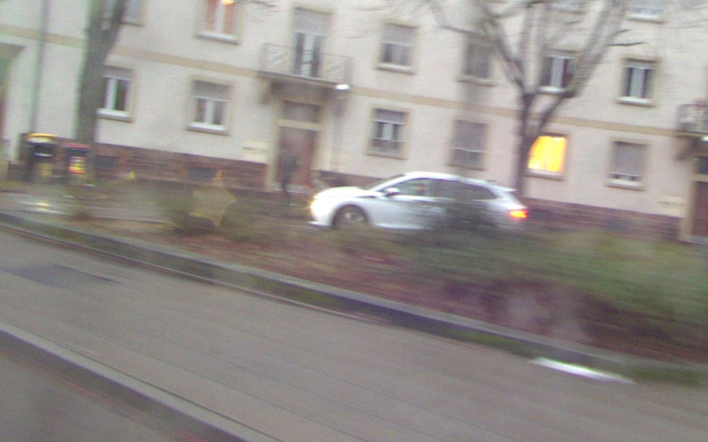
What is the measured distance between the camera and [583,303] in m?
5.55

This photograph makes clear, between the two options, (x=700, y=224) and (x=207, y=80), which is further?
(x=207, y=80)

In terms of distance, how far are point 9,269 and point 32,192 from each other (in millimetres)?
10130

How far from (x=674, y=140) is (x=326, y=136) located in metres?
12.7

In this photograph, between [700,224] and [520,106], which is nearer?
[700,224]

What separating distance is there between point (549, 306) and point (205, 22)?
66.8ft

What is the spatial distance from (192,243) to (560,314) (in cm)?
608

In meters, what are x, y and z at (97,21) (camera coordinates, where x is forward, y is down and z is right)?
(18.74, -5.15, -6.72)

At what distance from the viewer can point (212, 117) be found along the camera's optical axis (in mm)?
23664

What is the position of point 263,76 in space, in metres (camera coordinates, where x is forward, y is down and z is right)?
(22.67, -4.67, -2.94)

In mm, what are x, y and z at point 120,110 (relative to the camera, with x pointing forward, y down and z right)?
(23122, -3536, -7554)

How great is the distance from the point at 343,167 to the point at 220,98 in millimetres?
4773

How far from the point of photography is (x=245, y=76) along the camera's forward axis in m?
23.5

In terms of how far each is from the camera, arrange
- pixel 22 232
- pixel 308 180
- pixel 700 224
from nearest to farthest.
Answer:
pixel 22 232, pixel 700 224, pixel 308 180

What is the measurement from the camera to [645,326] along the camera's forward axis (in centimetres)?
522

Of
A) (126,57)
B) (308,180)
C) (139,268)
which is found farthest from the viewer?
(308,180)

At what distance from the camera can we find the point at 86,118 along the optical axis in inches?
756

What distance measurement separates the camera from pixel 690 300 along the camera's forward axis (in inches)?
216

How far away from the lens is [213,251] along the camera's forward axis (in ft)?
30.6

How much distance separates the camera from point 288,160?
2007 centimetres

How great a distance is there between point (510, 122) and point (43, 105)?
50.4ft

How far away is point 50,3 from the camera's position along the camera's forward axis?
21.9 meters

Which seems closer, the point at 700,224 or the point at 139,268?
the point at 139,268
